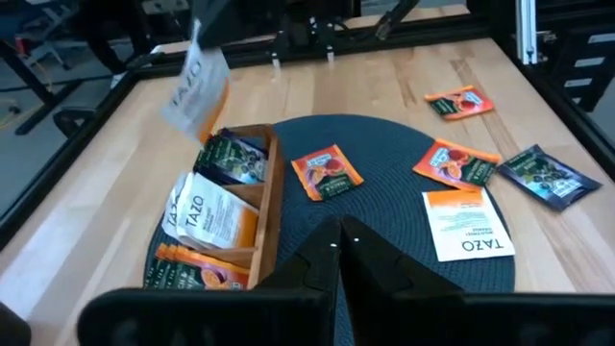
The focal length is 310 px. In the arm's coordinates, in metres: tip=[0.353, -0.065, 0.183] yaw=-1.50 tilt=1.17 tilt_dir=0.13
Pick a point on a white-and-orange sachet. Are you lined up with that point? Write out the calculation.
White-and-orange sachet: pixel (464, 223)
Spot straight below the gripper: below the picture
Gap right in the picture ≈ 0.121 m
Gap up in the picture ≈ 0.128 m
Picture right, in the arm's axes = (cos(yaw), sin(yaw)) = (cos(-1.50), sin(-1.50)) = (0.071, -0.997)
Picture up, in the arm's axes = (-sin(yaw), cos(yaw)) = (0.997, 0.071)
Move = gap right * picture right + gap up * picture up = 0.121 * (0.071, -0.997) + 0.128 * (0.997, 0.071) = (0.136, -0.112) m
Target = tip + move = (0.353, -0.065) + (0.136, -0.112) = (0.489, -0.177) m
Length of the move = sqrt(0.136^2 + (-0.112)^2) = 0.176 m
Lined up (within 0.02 m)? 0.176 >= 0.02, so no
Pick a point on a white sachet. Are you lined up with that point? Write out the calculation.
White sachet: pixel (208, 216)
Spot straight below the gripper: below the picture
Gap right in the picture ≈ -0.125 m
Gap up in the picture ≈ 0.120 m
Picture right, in the arm's axes = (cos(yaw), sin(yaw)) = (cos(-1.50), sin(-1.50)) = (0.071, -0.997)
Picture up, in the arm's axes = (-sin(yaw), cos(yaw)) = (0.997, 0.071)
Move = gap right * picture right + gap up * picture up = -0.125 * (0.071, -0.997) + 0.120 * (0.997, 0.071) = (0.111, 0.133) m
Target = tip + move = (0.353, -0.065) + (0.111, 0.133) = (0.464, 0.068) m
Length of the move = sqrt(0.111^2 + 0.133^2) = 0.173 m
Lined up (within 0.02 m)? 0.173 >= 0.02, so no
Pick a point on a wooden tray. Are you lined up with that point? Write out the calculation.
Wooden tray: pixel (266, 208)
Spot straight below the gripper: below the picture
Gap right in the picture ≈ -0.072 m
Gap up in the picture ≈ 0.135 m
Picture right, in the arm's axes = (cos(yaw), sin(yaw)) = (cos(-1.50), sin(-1.50)) = (0.071, -0.997)
Picture up, in the arm's axes = (-sin(yaw), cos(yaw)) = (0.997, 0.071)
Move = gap right * picture right + gap up * picture up = -0.072 * (0.071, -0.997) + 0.135 * (0.997, 0.071) = (0.129, 0.081) m
Target = tip + move = (0.353, -0.065) + (0.129, 0.081) = (0.482, 0.016) m
Length of the move = sqrt(0.129^2 + 0.081^2) = 0.152 m
Lined up (within 0.02 m)? 0.152 >= 0.02, so no
